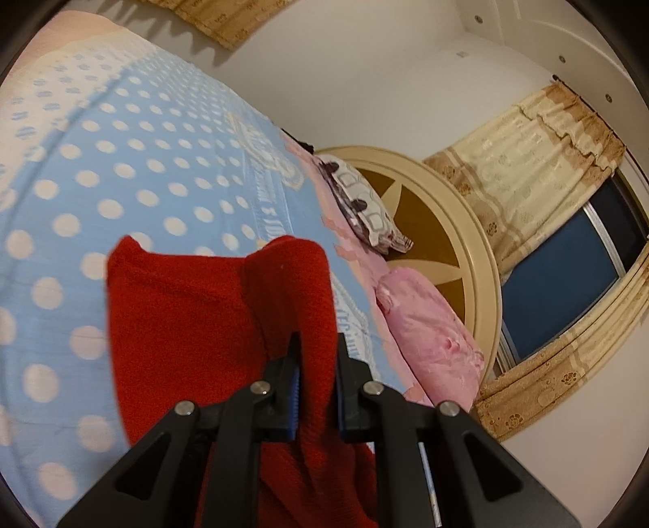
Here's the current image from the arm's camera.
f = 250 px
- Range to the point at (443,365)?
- Roughly 683 mm.
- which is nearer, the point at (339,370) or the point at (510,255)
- The point at (339,370).
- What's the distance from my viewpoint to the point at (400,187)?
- Roughly 1310 mm.
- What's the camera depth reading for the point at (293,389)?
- Roughly 81 mm.
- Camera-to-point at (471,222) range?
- Roughly 1054 mm.
